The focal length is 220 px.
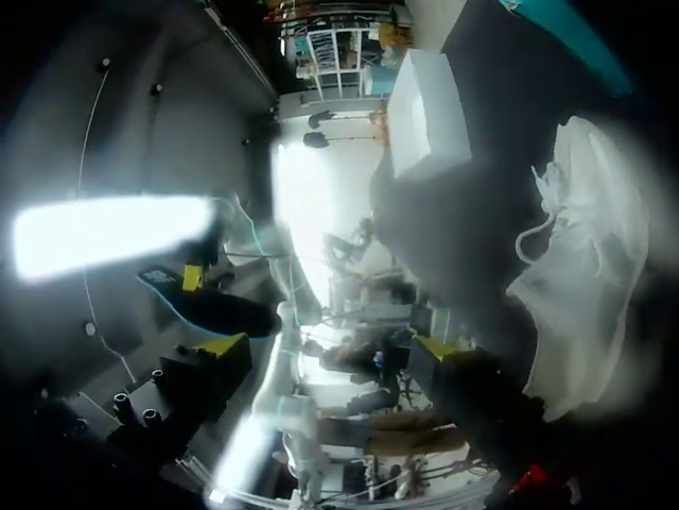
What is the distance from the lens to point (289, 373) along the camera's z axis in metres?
0.620

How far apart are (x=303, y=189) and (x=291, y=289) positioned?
4170mm

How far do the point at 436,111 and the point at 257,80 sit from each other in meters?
4.969

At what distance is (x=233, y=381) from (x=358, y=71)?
4.583m

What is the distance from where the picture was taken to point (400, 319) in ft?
7.338

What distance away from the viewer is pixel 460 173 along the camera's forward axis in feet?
1.411

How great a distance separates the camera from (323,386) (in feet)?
14.679

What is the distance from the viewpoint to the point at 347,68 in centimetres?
293.9

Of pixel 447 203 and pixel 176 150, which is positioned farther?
pixel 176 150

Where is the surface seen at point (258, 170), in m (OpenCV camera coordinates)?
(-1.646, -1.933, 4.521)

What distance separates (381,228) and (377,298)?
2.779 m

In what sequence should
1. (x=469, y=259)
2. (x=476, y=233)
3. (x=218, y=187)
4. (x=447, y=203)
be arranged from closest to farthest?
(x=476, y=233) → (x=469, y=259) → (x=447, y=203) → (x=218, y=187)

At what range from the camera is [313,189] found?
4495 mm

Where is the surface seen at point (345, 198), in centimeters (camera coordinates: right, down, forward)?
(25.7, -120.8, 443.6)

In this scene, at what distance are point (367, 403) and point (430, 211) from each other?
12.703 feet

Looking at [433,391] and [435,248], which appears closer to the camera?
[433,391]

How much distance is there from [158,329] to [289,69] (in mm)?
5498

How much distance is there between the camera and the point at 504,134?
24.0 cm

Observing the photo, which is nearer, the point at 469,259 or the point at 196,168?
the point at 469,259

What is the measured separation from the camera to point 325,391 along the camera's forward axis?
175.24 inches

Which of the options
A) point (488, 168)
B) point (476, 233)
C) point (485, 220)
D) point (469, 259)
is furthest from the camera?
point (469, 259)

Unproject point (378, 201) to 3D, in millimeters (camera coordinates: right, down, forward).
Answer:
(403, -500, 1916)

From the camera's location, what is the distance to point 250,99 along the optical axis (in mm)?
3691
